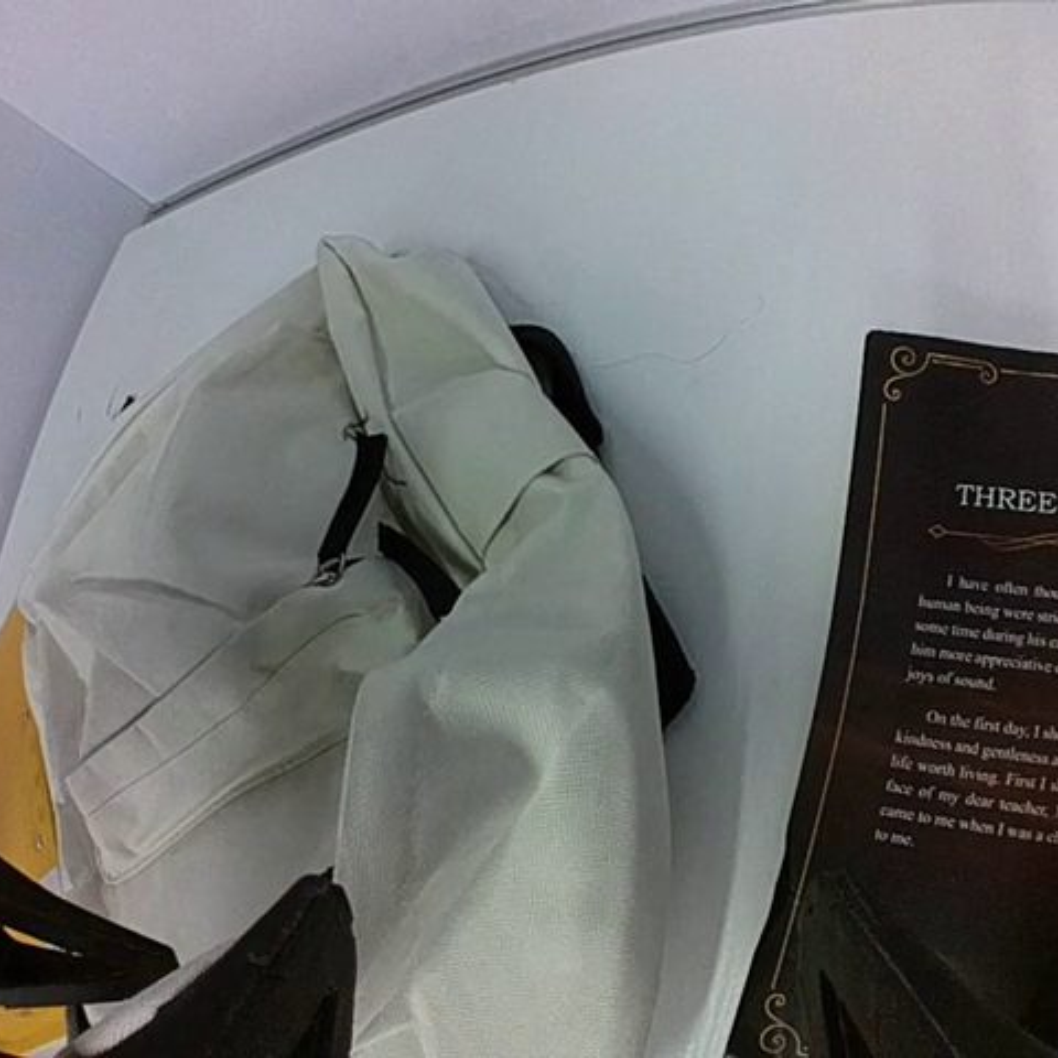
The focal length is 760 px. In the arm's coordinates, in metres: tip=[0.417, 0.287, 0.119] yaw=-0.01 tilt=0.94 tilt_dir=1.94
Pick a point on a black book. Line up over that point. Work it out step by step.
Black book: pixel (1041, 706)
Going straight down, the gripper lands at: (790, 858)
Gap right in the image ≈ 0.072 m
Gap up in the image ≈ 0.033 m
Image right, in the arm's axes = (cos(yaw), sin(yaw)) = (cos(-0.01), sin(-0.01)) = (1.000, -0.010)
Image up, in the arm's axes = (-sin(yaw), cos(yaw)) = (0.010, 1.000)
Move = gap right · image right + gap up · image up = 0.072 · (1.000, -0.010) + 0.033 · (0.010, 1.000) = (0.072, 0.032) m
Target = tip + move = (0.417, 0.287) + (0.072, 0.032) = (0.489, 0.319) m
Length of the move = √(0.072² + 0.032²) = 0.079 m
Lined up to begin with (within 0.02 m)? 0.079 ≥ 0.02, so no
